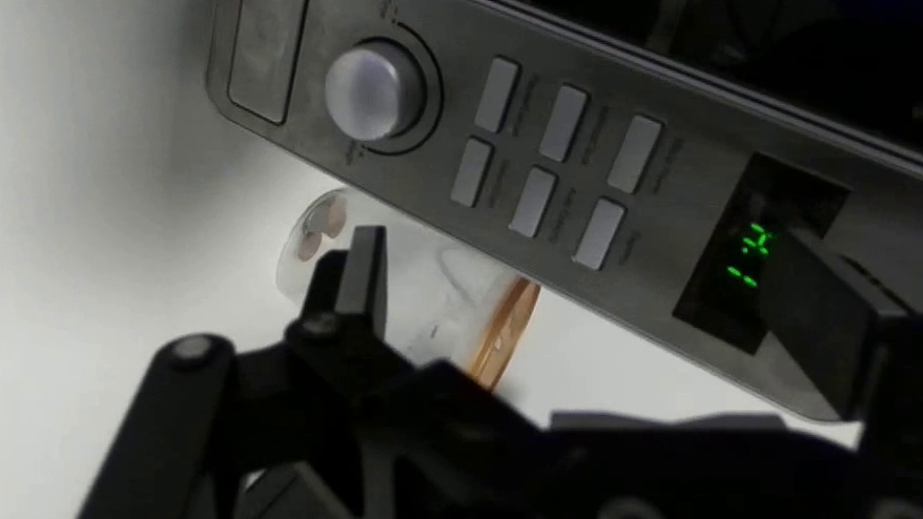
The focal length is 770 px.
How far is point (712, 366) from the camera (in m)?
0.217
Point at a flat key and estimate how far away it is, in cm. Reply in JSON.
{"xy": [270, 33], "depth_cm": 26.2}
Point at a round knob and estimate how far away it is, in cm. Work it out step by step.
Pixel: (370, 94)
Edges: (326, 104), (421, 78)
Size in pixels = √((421 - 326)² + (104 - 78)²) = 98 px
True size ≈ 3.2 cm
Distance from the camera = focal length × true size / size in pixels = 770 × 3.2 / 98 = 25.1 cm
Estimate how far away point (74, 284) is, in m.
0.289
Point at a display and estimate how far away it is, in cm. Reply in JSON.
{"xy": [741, 256], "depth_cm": 20.5}
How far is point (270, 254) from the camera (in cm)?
41.8
